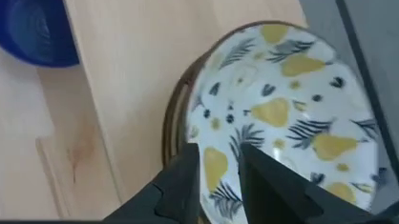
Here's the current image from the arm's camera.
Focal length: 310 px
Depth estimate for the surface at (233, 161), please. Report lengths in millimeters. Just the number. 168
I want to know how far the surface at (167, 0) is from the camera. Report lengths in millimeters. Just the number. 215
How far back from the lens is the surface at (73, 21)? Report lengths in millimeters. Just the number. 188
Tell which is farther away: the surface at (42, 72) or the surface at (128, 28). surface at (42, 72)
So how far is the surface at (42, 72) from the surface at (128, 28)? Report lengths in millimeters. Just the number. 161
